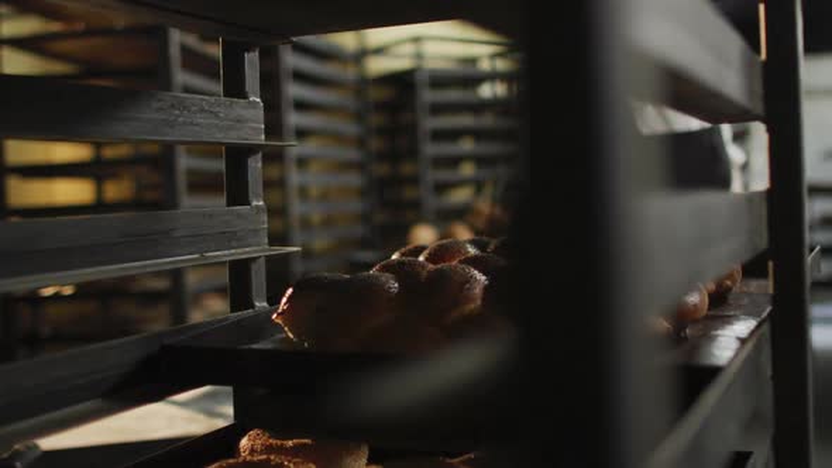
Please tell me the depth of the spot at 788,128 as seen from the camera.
127.6 cm

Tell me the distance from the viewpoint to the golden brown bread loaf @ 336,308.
115.9 cm

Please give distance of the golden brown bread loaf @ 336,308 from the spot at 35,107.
33.2 cm

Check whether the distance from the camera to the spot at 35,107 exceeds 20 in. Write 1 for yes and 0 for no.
1

